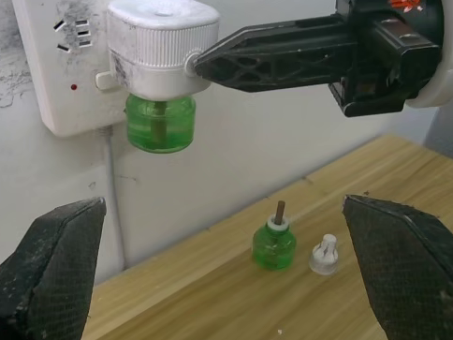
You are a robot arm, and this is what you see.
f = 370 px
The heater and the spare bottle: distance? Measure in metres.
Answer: 0.253 meters
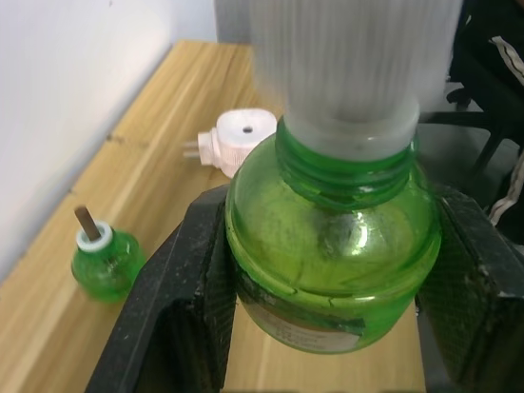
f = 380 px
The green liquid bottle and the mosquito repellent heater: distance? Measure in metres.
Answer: 0.273 meters
